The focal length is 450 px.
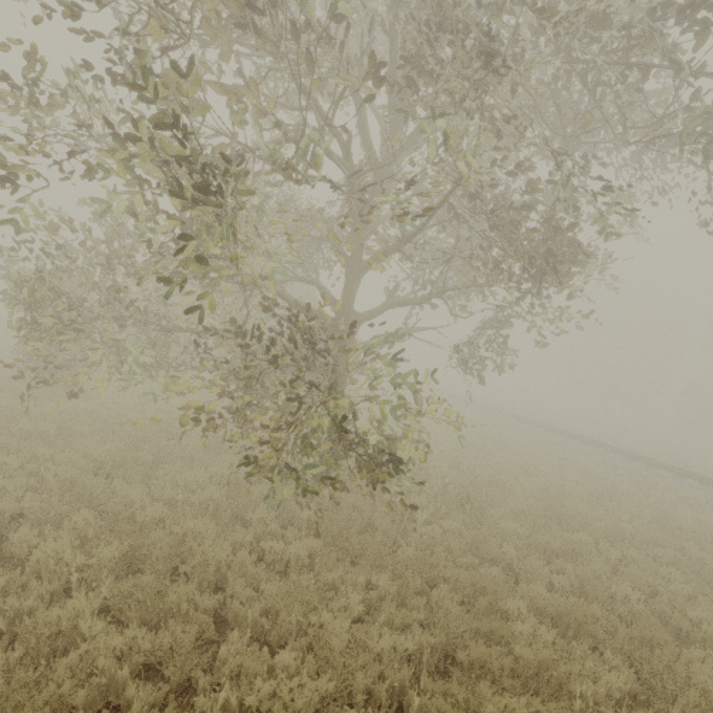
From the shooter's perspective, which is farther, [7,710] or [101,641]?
[101,641]

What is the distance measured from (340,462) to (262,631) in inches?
90.2

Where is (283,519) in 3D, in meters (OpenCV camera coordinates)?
(-1.37, 3.11, 8.51)

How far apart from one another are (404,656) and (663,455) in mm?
30873

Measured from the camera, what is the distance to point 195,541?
6.95m

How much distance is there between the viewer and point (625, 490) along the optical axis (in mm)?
15424

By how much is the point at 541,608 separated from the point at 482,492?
5.60 metres

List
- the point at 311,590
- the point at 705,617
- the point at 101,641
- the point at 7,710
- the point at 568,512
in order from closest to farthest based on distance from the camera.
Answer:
the point at 7,710 → the point at 101,641 → the point at 311,590 → the point at 705,617 → the point at 568,512

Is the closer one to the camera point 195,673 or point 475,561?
point 195,673

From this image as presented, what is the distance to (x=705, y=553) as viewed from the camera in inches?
437

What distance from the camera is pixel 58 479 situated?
789 cm

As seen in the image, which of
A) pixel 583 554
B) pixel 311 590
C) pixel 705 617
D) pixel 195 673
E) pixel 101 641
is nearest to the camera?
pixel 101 641

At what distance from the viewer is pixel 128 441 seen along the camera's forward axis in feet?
35.6

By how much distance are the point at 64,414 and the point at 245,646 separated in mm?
8367

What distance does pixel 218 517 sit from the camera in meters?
7.95

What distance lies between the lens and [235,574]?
6.27 m

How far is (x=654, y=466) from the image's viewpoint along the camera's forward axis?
21490 mm

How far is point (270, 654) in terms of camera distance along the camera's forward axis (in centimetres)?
526

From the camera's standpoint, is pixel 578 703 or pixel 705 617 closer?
pixel 578 703

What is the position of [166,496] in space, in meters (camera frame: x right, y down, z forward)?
(-3.41, 2.56, 8.24)

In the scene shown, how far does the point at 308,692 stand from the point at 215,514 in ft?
14.7
